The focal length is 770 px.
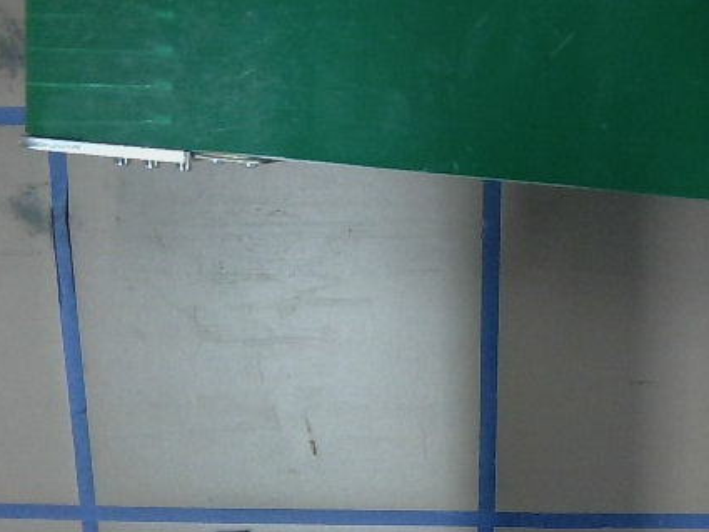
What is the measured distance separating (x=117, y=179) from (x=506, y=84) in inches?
8.93

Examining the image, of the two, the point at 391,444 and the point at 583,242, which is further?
the point at 391,444

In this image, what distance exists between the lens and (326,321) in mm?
447

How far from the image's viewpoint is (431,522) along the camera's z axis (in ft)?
1.518

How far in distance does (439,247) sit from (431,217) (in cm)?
1.8

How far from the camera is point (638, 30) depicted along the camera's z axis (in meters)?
0.336

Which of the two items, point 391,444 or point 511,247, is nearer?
point 511,247

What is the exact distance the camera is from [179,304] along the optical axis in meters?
0.455

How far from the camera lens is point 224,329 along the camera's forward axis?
1.492 feet

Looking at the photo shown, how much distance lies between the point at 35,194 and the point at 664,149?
1.111 ft

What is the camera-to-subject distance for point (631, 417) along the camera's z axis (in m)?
0.438

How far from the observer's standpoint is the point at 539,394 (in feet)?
1.447

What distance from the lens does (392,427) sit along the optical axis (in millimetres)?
455

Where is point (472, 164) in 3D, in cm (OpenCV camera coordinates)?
(5.4, -4.6, 34.9)

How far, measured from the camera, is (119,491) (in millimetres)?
482

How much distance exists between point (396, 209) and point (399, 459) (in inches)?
5.88

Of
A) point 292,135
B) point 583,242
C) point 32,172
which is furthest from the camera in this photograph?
point 32,172

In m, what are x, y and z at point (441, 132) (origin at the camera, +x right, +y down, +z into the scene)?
(0.039, -0.061, 0.349)

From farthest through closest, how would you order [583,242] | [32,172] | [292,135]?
[32,172] → [583,242] → [292,135]

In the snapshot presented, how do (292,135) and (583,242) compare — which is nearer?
(292,135)

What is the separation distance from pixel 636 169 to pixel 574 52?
0.060 meters

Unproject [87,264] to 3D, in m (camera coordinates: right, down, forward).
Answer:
(-0.152, -0.001, 0.457)

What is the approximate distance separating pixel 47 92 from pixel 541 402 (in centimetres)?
30.4
